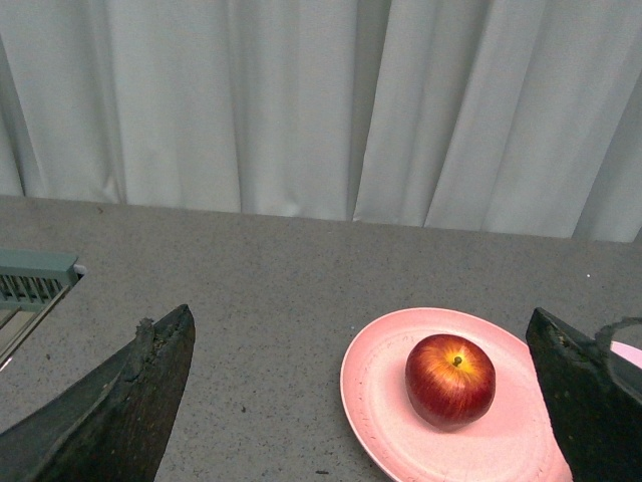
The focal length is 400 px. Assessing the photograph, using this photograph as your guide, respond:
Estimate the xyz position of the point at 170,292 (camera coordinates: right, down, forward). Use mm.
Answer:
(-200, 61, 532)

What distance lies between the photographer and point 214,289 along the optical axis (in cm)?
54.2

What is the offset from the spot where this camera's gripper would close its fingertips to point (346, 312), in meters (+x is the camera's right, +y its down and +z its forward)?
(0.024, 0.066, 0.417)

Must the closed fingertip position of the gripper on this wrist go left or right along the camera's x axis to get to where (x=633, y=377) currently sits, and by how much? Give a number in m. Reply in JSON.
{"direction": "right", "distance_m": 0.047}

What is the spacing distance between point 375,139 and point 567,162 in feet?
1.02

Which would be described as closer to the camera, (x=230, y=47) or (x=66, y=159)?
(x=230, y=47)

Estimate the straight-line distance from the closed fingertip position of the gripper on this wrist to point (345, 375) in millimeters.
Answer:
321

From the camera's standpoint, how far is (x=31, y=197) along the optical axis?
2.383 ft

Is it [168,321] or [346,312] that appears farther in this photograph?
[346,312]

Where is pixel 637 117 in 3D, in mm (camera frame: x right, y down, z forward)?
(494, -201, 617)

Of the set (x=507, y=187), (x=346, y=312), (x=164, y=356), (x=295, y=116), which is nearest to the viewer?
(x=164, y=356)

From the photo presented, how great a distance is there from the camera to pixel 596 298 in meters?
0.58

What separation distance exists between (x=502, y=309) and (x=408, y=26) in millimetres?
404

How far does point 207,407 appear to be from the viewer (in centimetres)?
39.2

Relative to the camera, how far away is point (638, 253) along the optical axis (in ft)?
2.28

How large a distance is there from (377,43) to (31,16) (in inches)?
19.37

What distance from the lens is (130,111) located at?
0.63 metres

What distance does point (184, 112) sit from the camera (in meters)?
0.63

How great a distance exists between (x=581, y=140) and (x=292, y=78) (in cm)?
45.5

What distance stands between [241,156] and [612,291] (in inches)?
24.32

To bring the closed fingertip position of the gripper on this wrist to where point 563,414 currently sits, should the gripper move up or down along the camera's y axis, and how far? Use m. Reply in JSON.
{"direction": "down", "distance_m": 0.018}

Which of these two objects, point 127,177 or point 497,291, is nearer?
point 497,291

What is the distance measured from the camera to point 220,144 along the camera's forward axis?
65.1cm

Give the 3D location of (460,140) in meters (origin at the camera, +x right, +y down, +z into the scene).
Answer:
(0.216, -0.164, 0.611)

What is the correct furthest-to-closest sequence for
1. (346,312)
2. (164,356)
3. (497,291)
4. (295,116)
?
(295,116) → (497,291) → (346,312) → (164,356)

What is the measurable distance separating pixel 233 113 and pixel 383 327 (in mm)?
402

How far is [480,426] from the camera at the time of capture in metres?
0.39
